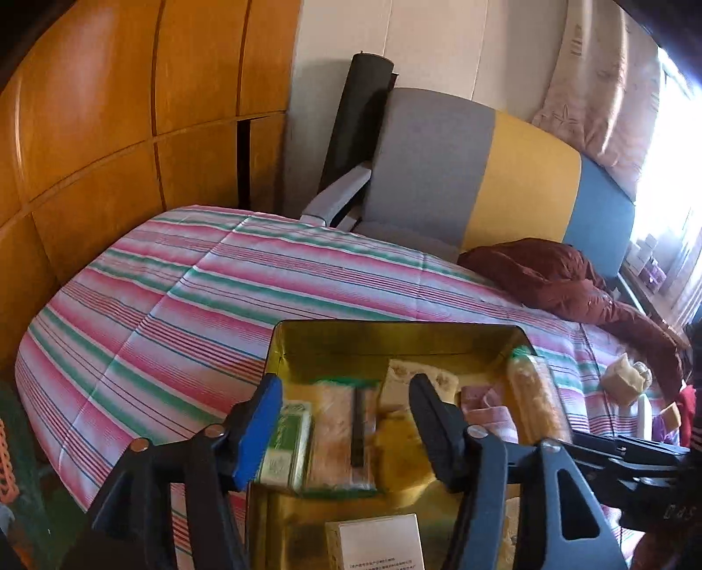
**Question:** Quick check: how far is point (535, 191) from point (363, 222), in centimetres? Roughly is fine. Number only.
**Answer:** 64

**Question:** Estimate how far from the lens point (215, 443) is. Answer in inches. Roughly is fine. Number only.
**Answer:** 3

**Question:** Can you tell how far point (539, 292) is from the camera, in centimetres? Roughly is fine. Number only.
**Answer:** 35

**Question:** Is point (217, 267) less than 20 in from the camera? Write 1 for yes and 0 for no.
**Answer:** 1

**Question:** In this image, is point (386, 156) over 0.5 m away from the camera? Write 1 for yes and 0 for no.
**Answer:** 1

